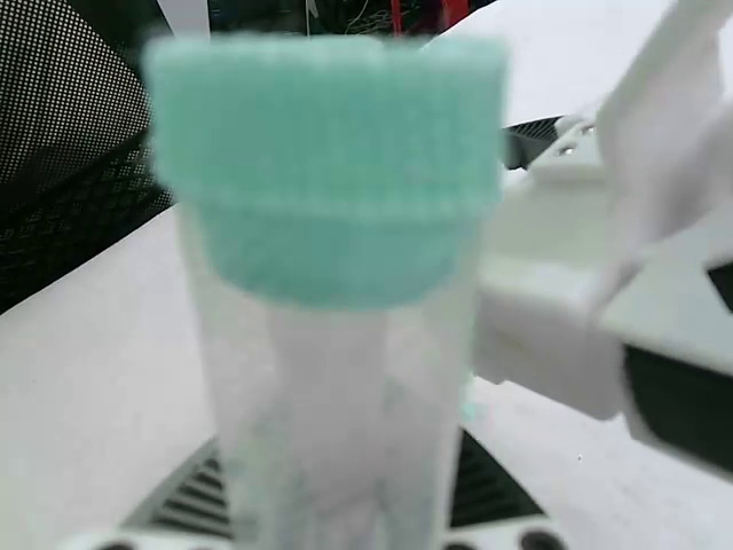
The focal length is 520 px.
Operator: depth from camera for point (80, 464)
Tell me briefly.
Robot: Point (80, 464) is at a depth of 258 mm.
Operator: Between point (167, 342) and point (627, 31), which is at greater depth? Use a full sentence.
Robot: Measured from the camera, the farther of point (167, 342) and point (627, 31) is point (627, 31).
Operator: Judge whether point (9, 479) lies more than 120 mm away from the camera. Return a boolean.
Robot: true
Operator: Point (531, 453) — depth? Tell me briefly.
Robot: Point (531, 453) sits 219 mm from the camera.
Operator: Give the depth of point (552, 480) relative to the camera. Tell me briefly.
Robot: Point (552, 480) lies at roughly 210 mm from the camera.
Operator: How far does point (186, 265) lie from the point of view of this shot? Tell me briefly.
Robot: By my estimate, point (186, 265) is 329 mm from the camera.
